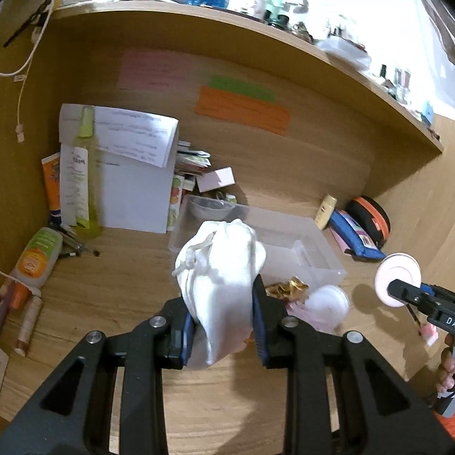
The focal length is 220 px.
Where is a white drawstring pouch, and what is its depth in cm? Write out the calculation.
Pixel: (218, 264)
Endpoints: (180, 287), (252, 301)
Size in the image = √((252 − 180)² + (301 − 287)²) = 73 px
Real size ≈ 3.3 cm
Distance = focal length × real size / size in the image = 220 × 3.3 / 73 = 9.9 cm
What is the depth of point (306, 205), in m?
0.56
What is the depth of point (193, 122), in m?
0.41
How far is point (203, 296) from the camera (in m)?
0.09
